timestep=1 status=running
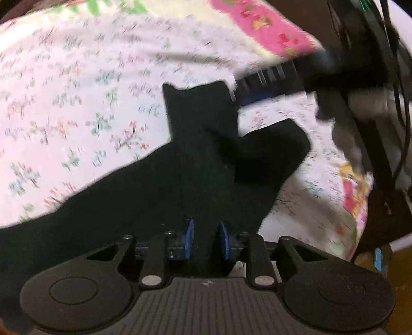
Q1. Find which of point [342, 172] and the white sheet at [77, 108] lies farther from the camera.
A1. Farther: point [342, 172]

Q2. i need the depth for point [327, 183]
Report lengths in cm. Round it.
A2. 31 cm from the camera.

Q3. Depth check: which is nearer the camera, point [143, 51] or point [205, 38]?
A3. That's point [143, 51].

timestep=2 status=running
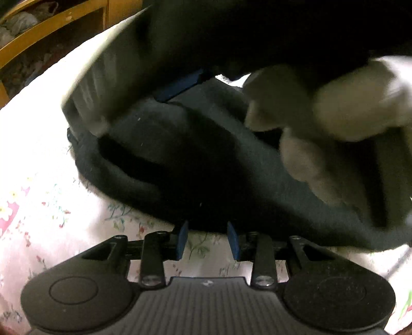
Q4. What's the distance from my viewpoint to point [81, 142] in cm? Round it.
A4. I'd say 17 cm.

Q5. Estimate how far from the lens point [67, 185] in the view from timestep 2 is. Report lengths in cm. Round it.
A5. Depth: 16 cm.

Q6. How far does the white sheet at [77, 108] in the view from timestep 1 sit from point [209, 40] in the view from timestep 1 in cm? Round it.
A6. Somewhere around 40 cm.

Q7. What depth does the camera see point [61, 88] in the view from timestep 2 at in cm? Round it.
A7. Somewhere near 21 cm.

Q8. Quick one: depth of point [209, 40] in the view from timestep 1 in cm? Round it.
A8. 43 cm from the camera.

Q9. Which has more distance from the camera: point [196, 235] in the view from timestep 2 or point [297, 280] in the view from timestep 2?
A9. Farther: point [196, 235] in the view from timestep 2

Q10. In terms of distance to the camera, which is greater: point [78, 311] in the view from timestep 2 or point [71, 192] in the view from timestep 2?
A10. That would be point [71, 192] in the view from timestep 2.

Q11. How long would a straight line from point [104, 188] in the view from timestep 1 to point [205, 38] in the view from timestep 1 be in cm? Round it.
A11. roughly 48 cm

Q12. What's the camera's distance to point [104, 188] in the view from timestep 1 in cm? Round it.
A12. Looks like 17 cm.

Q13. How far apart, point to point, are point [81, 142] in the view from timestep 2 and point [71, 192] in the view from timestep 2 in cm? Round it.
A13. About 6 cm, straight-line.

